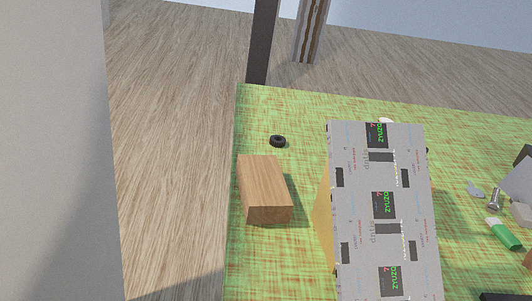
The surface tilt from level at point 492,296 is 0°.
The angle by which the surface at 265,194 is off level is 0°.
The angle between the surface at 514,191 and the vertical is 21°.
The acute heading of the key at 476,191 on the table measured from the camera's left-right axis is 82°.
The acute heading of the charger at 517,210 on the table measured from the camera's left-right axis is 82°.
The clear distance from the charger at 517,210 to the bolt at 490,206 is 0.015 m.
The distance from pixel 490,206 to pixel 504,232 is 0.058 m.
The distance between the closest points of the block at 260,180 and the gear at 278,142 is 0.070 m.
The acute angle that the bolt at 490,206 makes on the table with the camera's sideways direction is 56°.
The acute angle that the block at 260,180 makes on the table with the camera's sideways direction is 79°.
